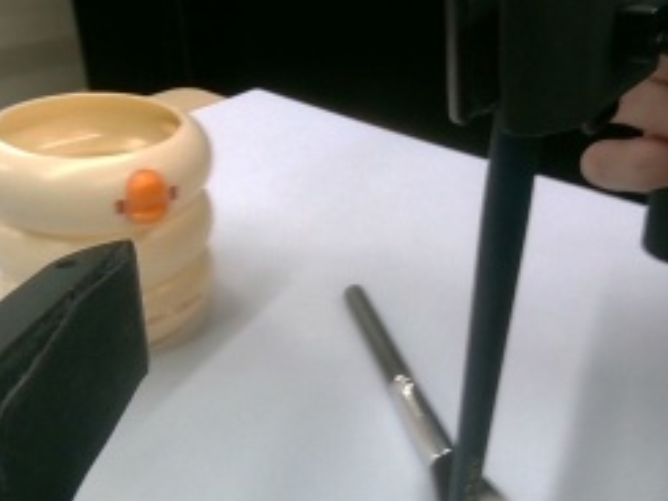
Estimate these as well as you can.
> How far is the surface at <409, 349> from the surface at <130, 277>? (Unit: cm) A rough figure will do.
Straight line: 23 centimetres.
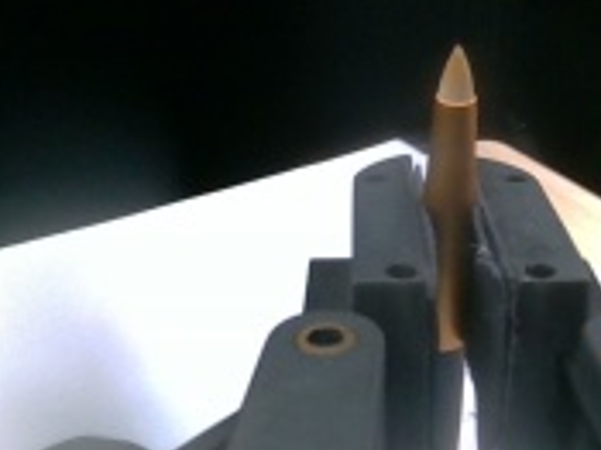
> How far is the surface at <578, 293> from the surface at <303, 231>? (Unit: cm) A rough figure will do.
Straight line: 47 centimetres.
